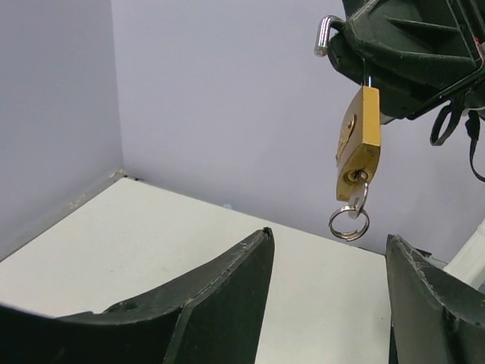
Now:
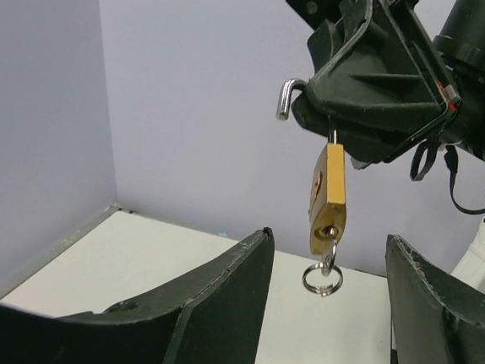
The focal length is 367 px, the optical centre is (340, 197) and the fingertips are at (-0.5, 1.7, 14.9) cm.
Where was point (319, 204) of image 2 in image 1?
[351, 147]
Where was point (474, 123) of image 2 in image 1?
out of view
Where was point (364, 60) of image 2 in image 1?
[401, 6]
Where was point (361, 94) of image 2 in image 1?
[397, 40]
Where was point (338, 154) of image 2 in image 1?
[374, 96]
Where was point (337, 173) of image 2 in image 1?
[373, 115]
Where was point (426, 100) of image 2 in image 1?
[461, 54]
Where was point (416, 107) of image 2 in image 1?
[453, 60]
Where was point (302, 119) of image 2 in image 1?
[337, 60]
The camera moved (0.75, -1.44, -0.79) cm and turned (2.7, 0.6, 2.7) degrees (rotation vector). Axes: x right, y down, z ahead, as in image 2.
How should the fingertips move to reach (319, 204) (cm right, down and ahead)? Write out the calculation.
Same point in image 1: (351, 147)
Lens distortion: small
Without the rotation = (351, 147) rotated by (-2.7, -0.6, -2.7) degrees = (345, 164)
Parallax in y = 164 − 204 = -40 px
Pixels from centre = 164 − 197 = -33 px
Depth = (focal length × move down − pixels from centre × move ahead) / parallax = (367 × (-1.44) − (-33) × (-0.79)) / (-40) = (-528.48 − 26.07) / (-40) = -554.55 / (-40) = 13.9 cm
Right of the camera = (x − centre x) × depth / focal length = (319 − 340) × 13.9 / 367 = -0.8 cm
Down from the camera = (y − centre y) × depth / focal length = (204 − 197) × 13.9 / 367 = 0.3 cm
From the fingertips = (right, down, depth) − fingertips = (-0.8, 0.3, 13.9) − (-0.5, 1.7, 14.9) = (-0.3, -1.4, -1.0) cm
Between the fingers? maybe
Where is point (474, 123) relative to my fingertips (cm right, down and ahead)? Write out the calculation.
Same point in image 1: out of view, so can't triangulate
Estimated depth ≈ 31.4 cm
Right of the camera ≈ 11.6 cm
Down from the camera ≈ -6.4 cm
From the fingertips = (right, down, depth) − fingertips = (11.6, -6.4, 31.4) − (-0.5, 1.7, 14.9) = (12.1, -8.1, 16.5) cm
Between the fingers? no
